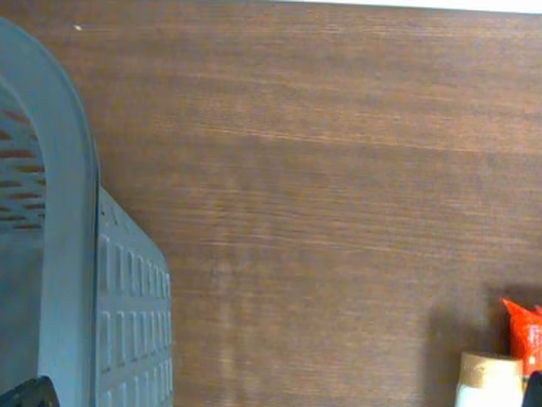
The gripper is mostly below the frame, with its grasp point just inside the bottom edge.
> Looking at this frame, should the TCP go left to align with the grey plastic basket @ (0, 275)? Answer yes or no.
Yes
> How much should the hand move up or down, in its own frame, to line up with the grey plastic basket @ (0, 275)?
Down: 6.0 inches
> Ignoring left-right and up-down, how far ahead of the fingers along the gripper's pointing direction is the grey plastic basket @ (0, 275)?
Approximately 11.8 inches
